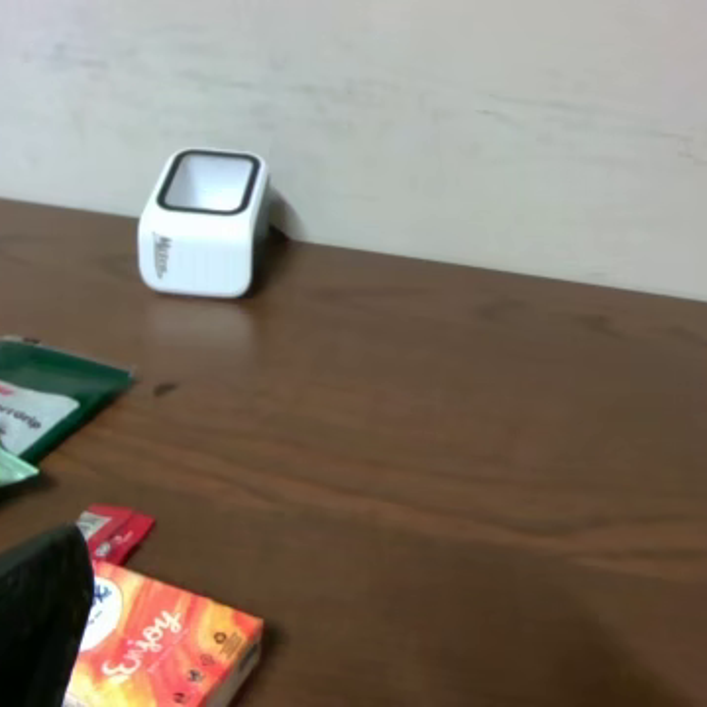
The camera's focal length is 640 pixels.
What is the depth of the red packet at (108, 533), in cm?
29.5
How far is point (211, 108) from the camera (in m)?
0.576
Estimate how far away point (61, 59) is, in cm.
57.5
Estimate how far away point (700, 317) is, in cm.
56.7
